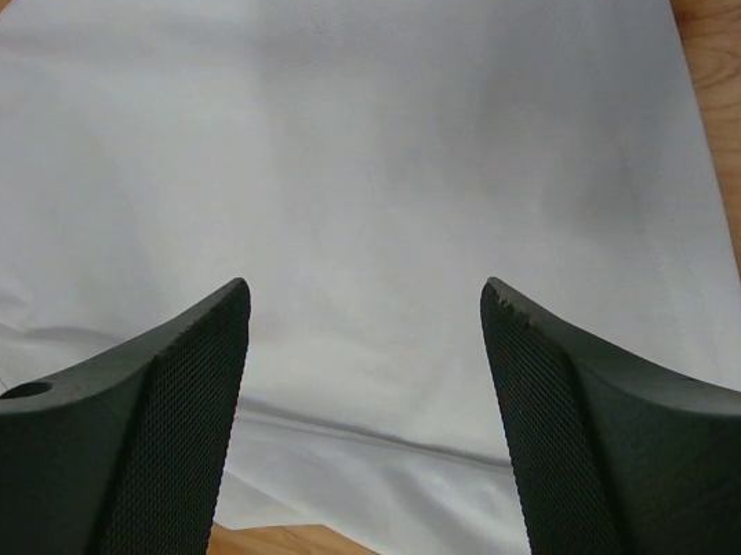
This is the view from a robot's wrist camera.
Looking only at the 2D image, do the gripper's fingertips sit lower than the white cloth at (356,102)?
yes

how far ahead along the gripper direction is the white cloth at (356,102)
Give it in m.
0.065 m

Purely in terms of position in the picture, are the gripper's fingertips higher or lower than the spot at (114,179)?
lower

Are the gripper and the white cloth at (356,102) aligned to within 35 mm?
yes

